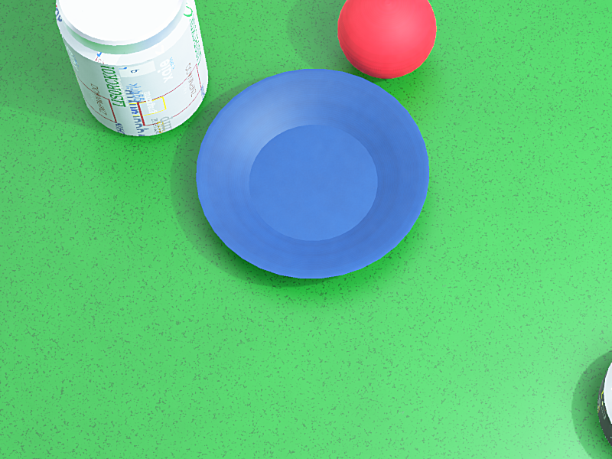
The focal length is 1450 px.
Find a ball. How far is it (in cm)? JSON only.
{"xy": [386, 35], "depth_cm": 94.8}
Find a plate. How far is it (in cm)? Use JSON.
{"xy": [312, 173], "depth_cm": 97.1}
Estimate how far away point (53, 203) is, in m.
0.973
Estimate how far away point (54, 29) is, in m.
1.028
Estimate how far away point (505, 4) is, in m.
1.024
